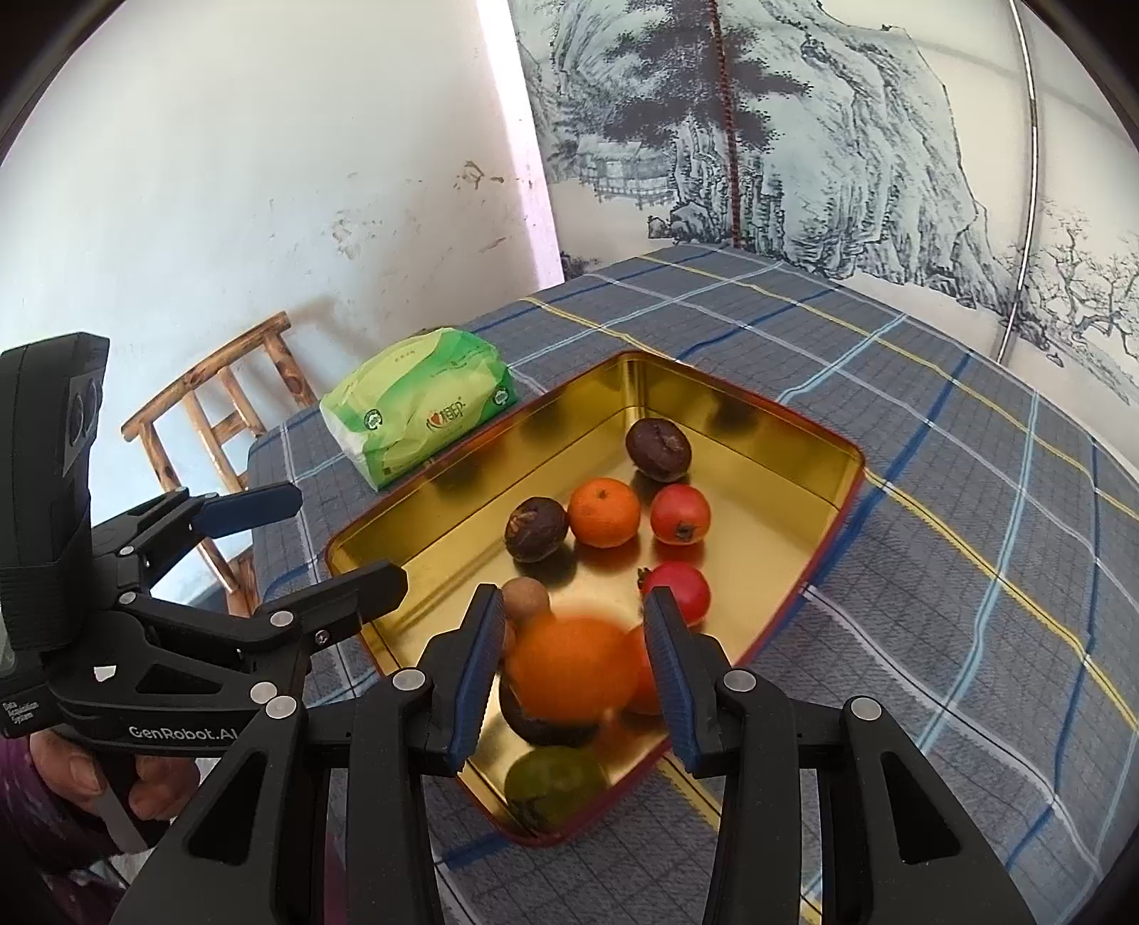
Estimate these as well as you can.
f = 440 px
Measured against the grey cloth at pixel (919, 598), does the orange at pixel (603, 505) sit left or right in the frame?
Left

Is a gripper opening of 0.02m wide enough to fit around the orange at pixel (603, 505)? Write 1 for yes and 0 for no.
0

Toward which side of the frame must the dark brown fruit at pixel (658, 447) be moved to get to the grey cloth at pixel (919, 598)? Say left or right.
Right

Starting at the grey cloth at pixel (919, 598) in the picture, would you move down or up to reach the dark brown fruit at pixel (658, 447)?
Up

